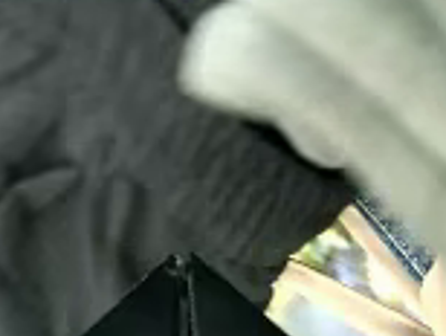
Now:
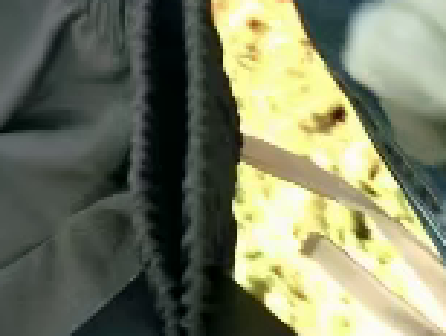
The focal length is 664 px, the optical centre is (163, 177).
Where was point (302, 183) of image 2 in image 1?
moved
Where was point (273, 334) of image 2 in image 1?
on the gripper
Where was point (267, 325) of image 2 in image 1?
on the gripper
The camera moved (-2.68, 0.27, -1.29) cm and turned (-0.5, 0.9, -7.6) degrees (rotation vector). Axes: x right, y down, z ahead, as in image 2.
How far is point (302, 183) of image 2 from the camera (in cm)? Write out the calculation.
Match in image 1: it moved, so can't triangulate
Depth ≈ 24.0 cm
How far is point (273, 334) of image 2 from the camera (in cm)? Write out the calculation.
Match in image 1: it moves with the camera, so can't triangulate
Depth ≈ 11.9 cm
